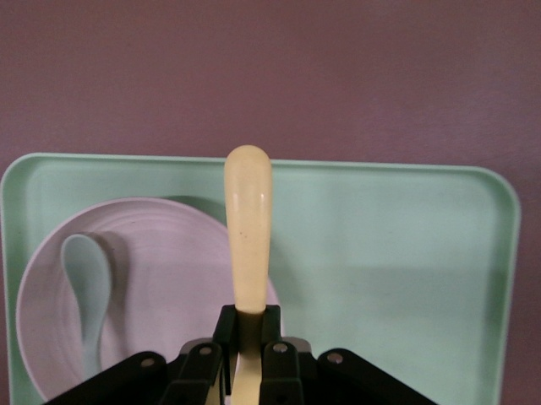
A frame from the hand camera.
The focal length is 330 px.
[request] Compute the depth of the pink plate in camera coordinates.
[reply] 247 mm
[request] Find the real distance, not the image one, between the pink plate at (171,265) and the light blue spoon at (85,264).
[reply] 62 mm
